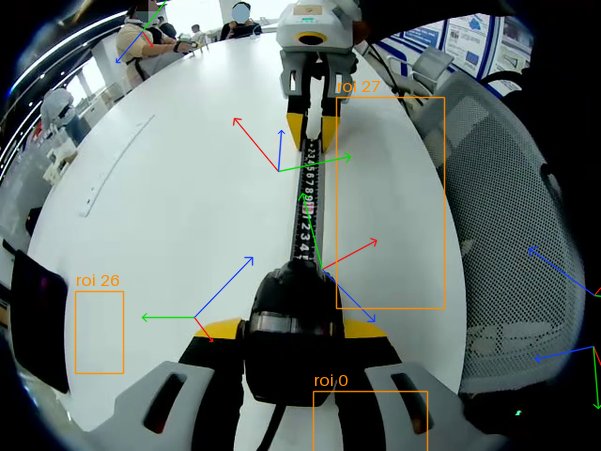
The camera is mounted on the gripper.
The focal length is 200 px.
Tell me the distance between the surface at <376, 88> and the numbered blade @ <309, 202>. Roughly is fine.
37 cm.

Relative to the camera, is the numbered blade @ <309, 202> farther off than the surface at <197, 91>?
No.

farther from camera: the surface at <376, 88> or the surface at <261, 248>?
The surface at <376, 88>.

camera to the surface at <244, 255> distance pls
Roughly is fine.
19 cm.

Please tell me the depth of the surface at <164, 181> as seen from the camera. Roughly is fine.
23 cm.

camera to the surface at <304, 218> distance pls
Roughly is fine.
20 cm.

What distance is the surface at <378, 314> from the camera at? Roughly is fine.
16 cm.

